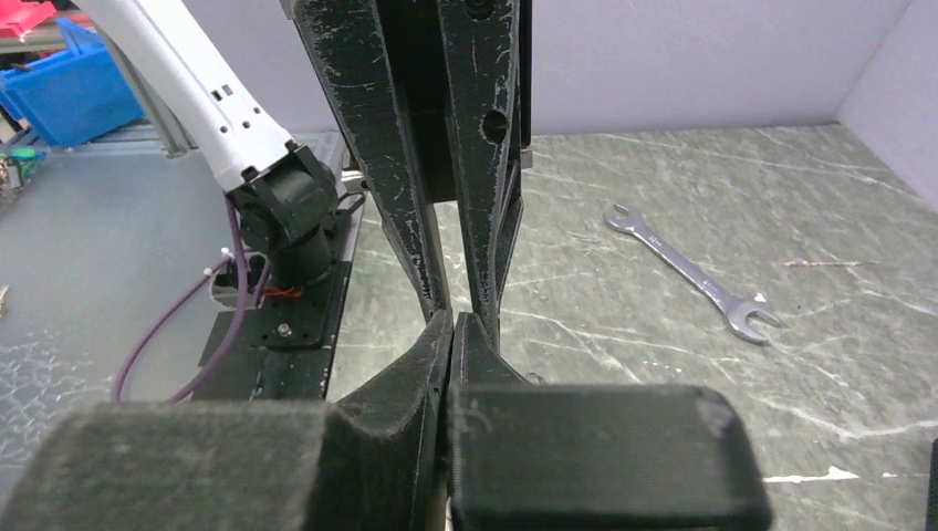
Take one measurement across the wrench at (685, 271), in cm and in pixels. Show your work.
True span ≈ 19.3 cm
Edge pixels: (605, 214), (748, 317)
Apparent span = sqrt((748 - 605)^2 + (317 - 214)^2) = 176 px
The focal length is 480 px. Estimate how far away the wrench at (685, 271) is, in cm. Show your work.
Distance from the camera = focal length * true span / apparent span = 480 * 19.3 / 176 = 52.6 cm
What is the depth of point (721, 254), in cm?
53.8
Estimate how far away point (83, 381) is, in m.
0.445
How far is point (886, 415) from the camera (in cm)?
40.4
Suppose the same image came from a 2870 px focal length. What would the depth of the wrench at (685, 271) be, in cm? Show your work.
Distance from the camera = focal length * true span / apparent span = 2870 * 19.3 / 176 = 314.7 cm
